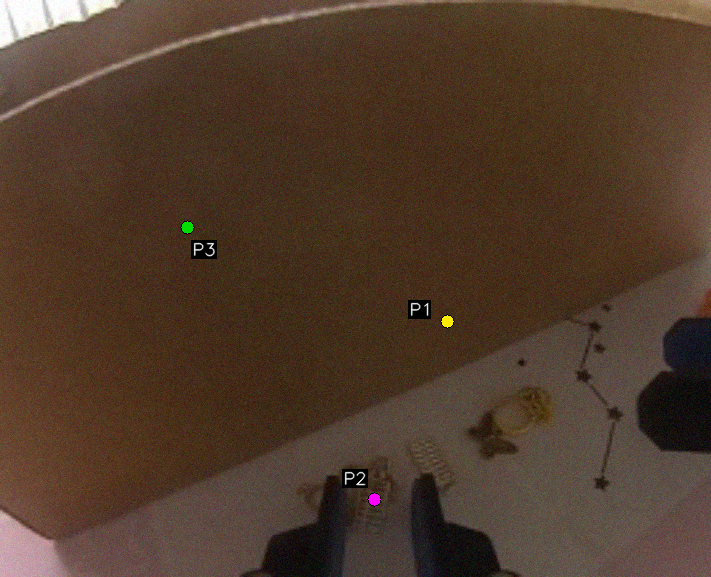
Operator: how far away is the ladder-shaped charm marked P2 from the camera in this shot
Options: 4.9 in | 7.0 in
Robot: 4.9 in
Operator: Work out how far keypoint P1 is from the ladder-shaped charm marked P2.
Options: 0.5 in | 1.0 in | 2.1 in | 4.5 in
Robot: 2.1 in
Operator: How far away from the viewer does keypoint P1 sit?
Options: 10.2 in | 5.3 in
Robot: 5.3 in
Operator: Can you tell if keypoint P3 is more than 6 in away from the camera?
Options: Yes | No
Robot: No
